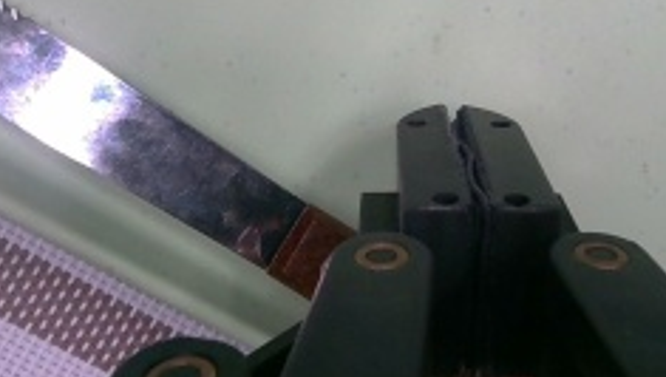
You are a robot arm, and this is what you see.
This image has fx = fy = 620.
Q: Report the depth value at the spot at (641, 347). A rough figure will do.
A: Somewhere near 5 cm.
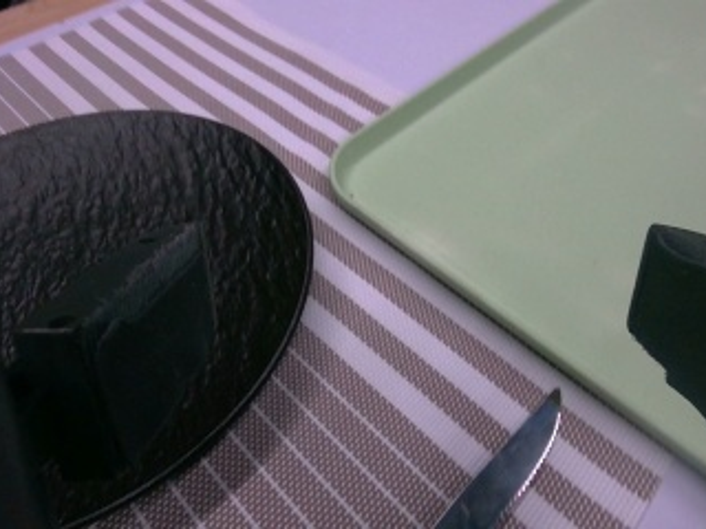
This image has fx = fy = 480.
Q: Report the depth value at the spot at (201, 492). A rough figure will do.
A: Somewhere near 17 cm.
